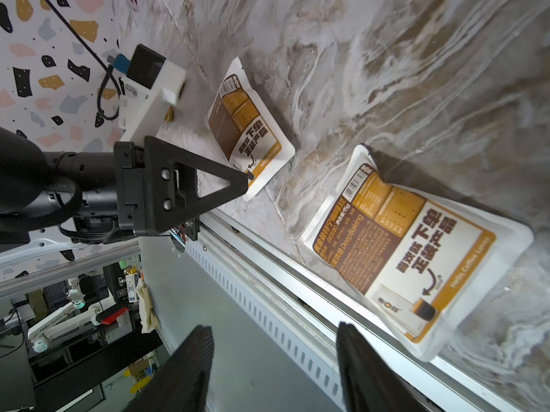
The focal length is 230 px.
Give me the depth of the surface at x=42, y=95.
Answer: 20.0 inches
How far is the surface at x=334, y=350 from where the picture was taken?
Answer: 9.4 inches
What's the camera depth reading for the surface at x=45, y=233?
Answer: 12.5 inches
